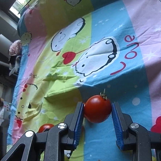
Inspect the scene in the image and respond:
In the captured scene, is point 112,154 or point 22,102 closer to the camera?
point 112,154

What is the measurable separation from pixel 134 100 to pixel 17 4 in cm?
148.3

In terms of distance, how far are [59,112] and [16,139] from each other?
23.3 centimetres

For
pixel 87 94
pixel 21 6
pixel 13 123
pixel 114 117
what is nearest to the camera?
pixel 114 117

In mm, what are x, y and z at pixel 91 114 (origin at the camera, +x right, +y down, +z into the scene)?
(10, 35, 111)

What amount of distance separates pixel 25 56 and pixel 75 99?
0.436 meters

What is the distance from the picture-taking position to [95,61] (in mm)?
217

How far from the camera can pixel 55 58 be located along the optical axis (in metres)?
0.355

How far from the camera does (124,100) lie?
0.163 meters

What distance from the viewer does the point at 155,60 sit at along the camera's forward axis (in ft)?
0.420

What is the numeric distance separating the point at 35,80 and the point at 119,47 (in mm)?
307

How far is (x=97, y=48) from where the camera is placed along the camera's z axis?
0.773 feet

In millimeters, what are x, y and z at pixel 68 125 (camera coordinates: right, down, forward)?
(-11, 35, 82)

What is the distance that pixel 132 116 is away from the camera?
146mm

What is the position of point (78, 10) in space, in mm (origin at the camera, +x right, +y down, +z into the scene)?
(-17, -290, 399)

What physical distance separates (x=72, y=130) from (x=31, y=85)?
13.73 inches

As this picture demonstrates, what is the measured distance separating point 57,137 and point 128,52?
0.178 meters

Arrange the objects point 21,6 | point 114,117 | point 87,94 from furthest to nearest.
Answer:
point 21,6
point 87,94
point 114,117

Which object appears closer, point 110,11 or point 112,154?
point 112,154

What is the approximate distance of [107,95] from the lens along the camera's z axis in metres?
0.176

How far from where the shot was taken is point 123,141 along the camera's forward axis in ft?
0.211

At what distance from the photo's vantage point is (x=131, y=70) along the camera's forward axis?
0.487 feet

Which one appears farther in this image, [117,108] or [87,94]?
[87,94]
